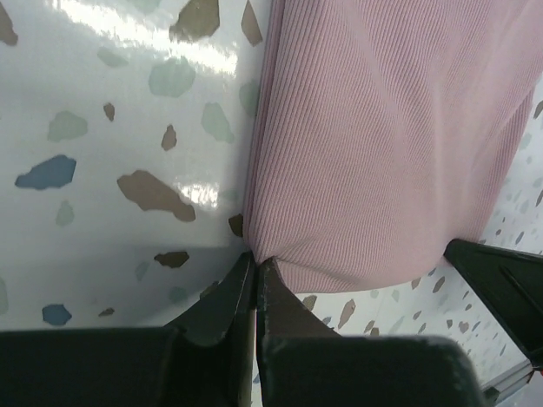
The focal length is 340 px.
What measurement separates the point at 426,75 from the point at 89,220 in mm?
154

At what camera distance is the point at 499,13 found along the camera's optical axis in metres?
0.17

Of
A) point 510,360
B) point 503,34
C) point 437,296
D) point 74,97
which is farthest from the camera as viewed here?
point 510,360

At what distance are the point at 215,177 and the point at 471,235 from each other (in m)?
0.20

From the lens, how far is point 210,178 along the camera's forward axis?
5.06 inches

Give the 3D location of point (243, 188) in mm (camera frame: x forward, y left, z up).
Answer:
(138, 11, 6)

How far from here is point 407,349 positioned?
0.106 ft

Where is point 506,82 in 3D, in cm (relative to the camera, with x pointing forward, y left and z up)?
(20.1, -14.2, 7.3)

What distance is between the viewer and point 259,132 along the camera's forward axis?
129 mm

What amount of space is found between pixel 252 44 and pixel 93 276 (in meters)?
0.10

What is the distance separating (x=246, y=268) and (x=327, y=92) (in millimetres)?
73

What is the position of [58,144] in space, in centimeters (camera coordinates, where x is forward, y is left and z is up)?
(9.8, 6.2, 1.7)

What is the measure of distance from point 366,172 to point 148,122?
0.10 m

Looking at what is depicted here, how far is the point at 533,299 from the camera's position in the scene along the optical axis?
0.21m

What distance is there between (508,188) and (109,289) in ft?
1.02

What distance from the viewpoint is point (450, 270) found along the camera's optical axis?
0.28 meters

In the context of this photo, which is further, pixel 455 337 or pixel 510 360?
pixel 510 360

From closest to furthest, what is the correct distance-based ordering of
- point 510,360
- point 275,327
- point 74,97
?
1. point 275,327
2. point 74,97
3. point 510,360

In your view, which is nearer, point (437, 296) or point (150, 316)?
point (150, 316)

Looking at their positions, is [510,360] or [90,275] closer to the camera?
[90,275]

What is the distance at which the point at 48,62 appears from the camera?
91 mm

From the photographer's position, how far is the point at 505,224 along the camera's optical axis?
12.09 inches

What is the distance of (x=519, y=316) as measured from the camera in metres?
0.21
